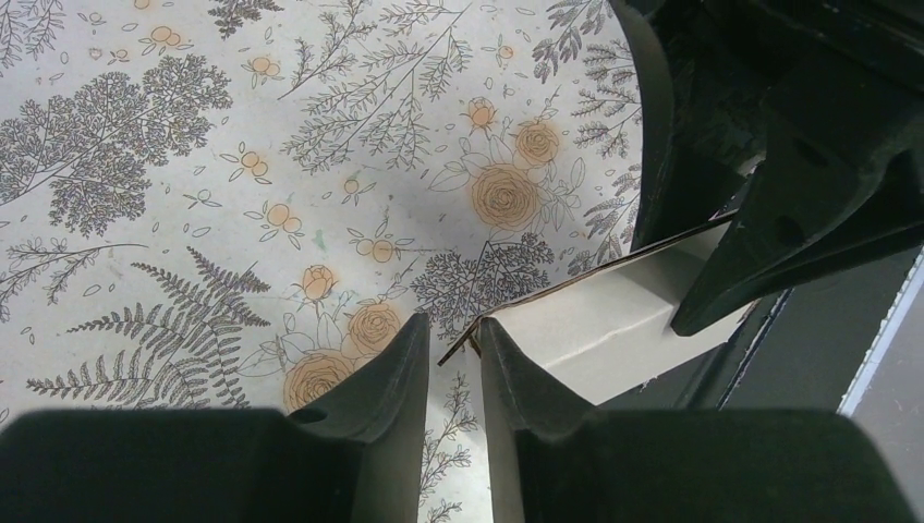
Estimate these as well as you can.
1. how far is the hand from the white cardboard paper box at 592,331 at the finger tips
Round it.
The separation between the fingertips and the white cardboard paper box at 592,331 measures 2 in.
